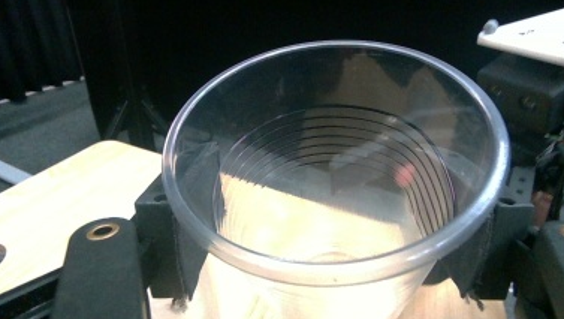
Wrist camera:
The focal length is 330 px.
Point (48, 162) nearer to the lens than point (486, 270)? nope
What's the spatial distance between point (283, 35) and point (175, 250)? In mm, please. Close to 1096 mm.
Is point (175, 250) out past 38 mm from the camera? yep
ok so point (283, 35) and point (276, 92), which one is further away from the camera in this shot Probably point (283, 35).
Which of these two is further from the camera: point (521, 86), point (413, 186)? Probably point (521, 86).
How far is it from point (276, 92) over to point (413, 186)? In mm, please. Best guess: 60 mm.
